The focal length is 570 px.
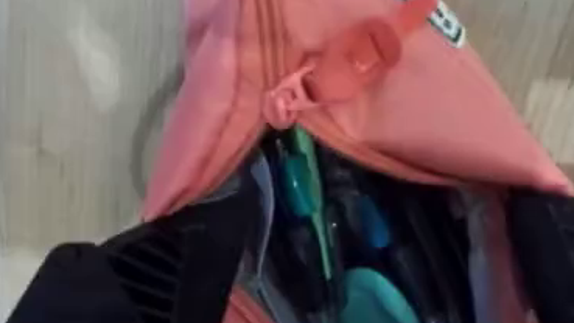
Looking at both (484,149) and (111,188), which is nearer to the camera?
(484,149)

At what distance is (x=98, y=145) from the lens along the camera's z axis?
0.278 meters

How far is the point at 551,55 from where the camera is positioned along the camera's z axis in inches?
8.53

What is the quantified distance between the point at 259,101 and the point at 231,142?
0.60 inches

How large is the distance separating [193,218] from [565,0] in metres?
0.161

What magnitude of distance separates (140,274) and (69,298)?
0.064 feet

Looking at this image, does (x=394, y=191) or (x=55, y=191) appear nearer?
(x=394, y=191)

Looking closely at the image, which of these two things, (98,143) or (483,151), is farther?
(98,143)

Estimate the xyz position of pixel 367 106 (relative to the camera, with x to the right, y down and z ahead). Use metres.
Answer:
(0.026, -0.018, 0.179)

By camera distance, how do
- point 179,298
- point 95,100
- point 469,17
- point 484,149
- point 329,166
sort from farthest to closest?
point 95,100 → point 469,17 → point 329,166 → point 484,149 → point 179,298

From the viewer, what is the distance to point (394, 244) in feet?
0.609

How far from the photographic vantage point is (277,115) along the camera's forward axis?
0.180 metres

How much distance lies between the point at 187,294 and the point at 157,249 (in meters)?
0.019

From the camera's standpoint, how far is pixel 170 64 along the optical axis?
257 millimetres

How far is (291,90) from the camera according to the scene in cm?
18.1

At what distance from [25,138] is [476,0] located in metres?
0.213

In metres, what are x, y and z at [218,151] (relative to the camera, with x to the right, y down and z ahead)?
(-0.020, -0.003, 0.180)

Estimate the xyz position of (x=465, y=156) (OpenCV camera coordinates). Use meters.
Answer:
(0.054, -0.002, 0.168)

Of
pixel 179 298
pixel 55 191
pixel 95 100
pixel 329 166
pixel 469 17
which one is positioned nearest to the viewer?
pixel 179 298

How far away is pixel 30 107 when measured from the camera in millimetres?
280

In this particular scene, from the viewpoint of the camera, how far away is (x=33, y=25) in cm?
26.7

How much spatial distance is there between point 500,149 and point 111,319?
0.114m

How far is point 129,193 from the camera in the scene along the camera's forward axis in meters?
0.283
